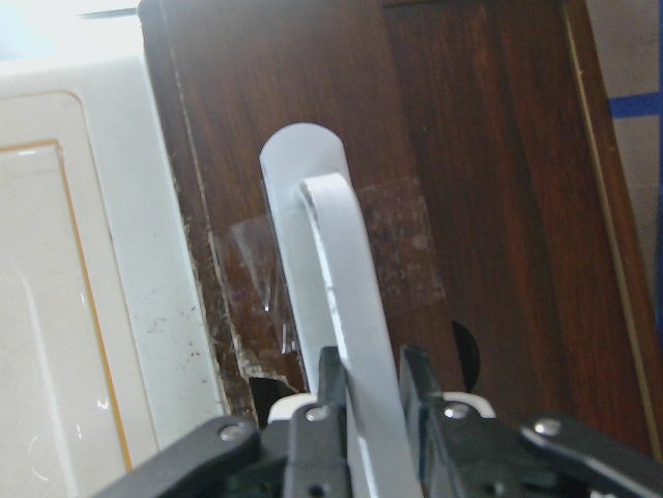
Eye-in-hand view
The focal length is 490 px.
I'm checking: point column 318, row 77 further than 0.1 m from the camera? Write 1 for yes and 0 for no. 1
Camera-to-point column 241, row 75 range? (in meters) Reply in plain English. Maybe 0.180 m.
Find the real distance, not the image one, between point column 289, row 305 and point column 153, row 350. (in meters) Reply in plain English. About 0.063 m.
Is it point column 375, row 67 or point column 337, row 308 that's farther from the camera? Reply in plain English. The farther one is point column 375, row 67.
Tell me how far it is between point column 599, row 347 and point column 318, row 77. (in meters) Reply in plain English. About 0.177 m apart.
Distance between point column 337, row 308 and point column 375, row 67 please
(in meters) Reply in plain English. Around 0.103 m.
